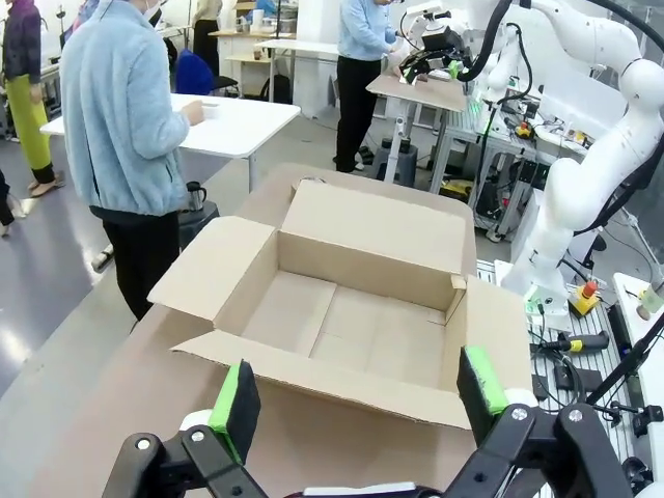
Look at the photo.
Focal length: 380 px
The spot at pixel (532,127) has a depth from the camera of 2.13 m.
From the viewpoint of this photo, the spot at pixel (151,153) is 0.88 m away.
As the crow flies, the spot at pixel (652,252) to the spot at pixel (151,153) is 3.97 m.
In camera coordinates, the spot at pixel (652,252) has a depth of 2.64 m.
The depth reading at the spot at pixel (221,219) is 0.68 m.
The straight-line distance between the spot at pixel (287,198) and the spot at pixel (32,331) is 1.60 m.
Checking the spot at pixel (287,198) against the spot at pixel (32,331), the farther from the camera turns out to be the spot at pixel (32,331).
